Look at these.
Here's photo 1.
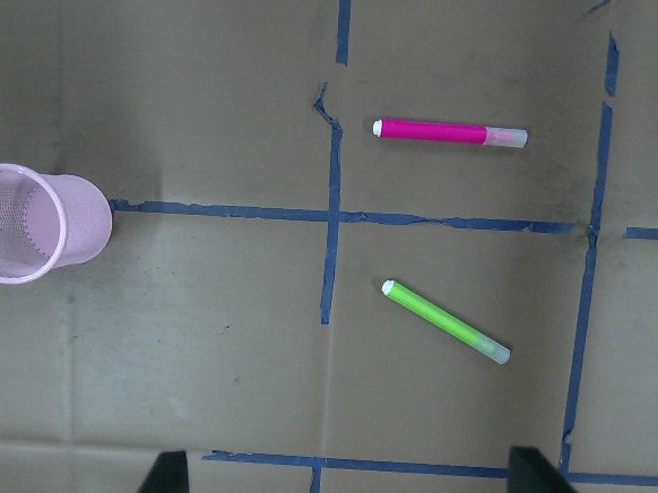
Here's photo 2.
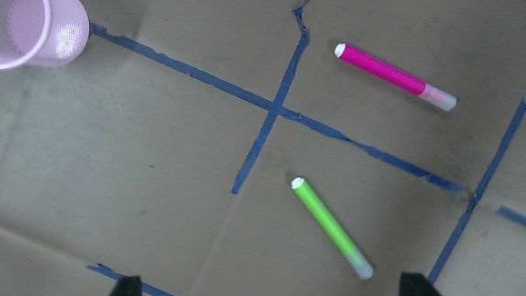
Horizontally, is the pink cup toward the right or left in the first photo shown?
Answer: left
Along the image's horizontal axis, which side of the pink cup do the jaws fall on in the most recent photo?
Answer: right
